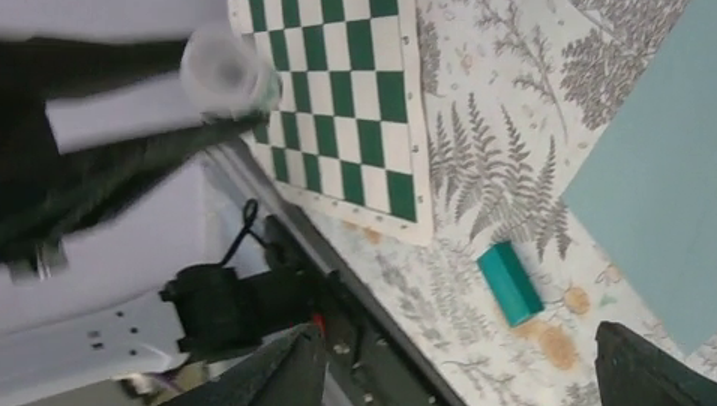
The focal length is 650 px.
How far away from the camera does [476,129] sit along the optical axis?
0.410 m

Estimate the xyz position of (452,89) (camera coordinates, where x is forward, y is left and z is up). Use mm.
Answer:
(422, -62, 73)

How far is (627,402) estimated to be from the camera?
0.367ft

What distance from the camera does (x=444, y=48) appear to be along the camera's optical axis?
0.422m

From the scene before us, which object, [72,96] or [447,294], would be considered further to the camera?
[447,294]

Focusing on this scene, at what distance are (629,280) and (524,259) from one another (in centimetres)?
8.1

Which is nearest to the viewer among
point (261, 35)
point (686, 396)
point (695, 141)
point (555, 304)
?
point (686, 396)

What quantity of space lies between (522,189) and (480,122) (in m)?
0.052

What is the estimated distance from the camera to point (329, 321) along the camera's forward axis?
648mm

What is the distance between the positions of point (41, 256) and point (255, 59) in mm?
112

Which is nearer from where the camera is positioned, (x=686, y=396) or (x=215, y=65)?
(x=686, y=396)

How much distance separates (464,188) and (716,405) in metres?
0.352

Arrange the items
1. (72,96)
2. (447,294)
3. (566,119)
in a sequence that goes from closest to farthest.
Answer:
(72,96) → (566,119) → (447,294)

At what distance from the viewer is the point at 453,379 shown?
0.493 metres

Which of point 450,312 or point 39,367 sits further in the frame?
point 39,367

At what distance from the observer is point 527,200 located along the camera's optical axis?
15.00 inches

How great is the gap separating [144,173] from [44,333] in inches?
14.42

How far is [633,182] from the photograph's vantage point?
309mm

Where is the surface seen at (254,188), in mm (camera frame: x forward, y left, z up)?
(770, 114, 16)

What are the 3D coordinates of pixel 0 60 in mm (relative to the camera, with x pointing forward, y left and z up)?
(184, 90, 36)

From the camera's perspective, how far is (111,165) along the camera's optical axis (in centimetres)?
19.3

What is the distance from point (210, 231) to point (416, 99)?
0.563 m

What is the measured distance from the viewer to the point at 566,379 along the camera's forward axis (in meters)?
0.381
